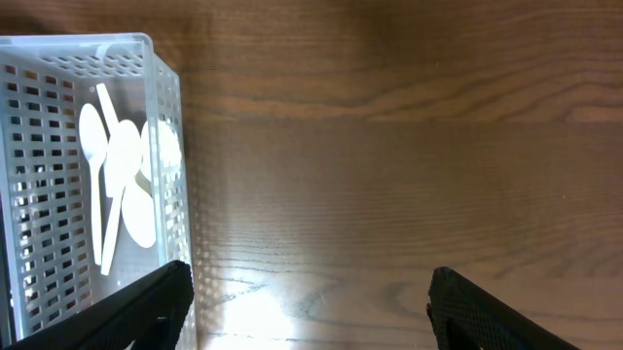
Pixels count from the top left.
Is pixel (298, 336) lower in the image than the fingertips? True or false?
True.
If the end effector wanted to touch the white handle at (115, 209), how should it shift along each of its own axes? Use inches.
8.0 inches left, then 3.9 inches down, then 8.2 inches forward.
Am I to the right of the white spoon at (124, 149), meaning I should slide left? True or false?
True.
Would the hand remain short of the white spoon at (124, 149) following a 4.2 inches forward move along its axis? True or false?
True.
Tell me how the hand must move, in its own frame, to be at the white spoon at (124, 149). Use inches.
7.4 inches left, then 1.5 inches down, then 8.9 inches forward.
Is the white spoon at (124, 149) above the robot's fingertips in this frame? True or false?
True.
